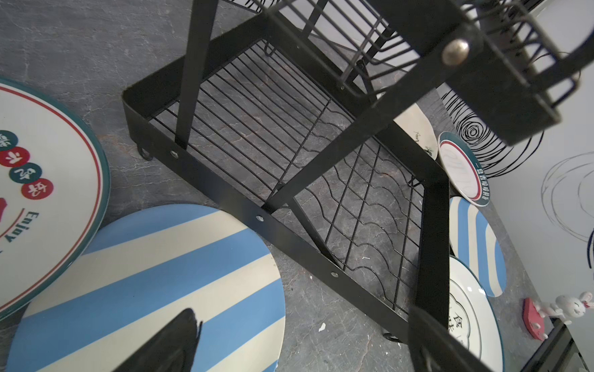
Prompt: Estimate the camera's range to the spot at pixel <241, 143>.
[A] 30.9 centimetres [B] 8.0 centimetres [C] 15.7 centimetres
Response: A

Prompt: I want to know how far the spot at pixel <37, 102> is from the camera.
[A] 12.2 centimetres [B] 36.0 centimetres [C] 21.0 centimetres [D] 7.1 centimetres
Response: C

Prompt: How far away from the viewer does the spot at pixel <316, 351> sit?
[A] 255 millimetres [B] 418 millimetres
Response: A

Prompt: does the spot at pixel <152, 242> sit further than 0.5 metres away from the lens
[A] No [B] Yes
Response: A

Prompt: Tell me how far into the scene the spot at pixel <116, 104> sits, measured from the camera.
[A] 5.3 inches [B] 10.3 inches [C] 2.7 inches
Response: B

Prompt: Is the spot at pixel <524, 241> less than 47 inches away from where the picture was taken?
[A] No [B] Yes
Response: B

